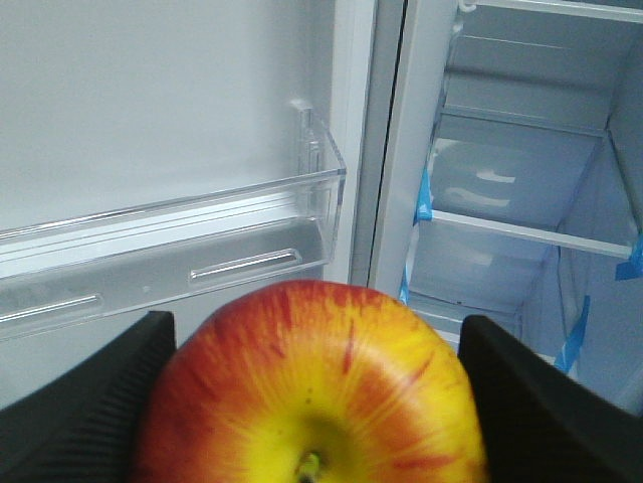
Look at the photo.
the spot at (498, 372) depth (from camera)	10 cm.
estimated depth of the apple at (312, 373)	9 cm.
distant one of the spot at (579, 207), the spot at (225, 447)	The spot at (579, 207).
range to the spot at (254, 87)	35 cm.
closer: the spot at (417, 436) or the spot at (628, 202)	The spot at (417, 436).
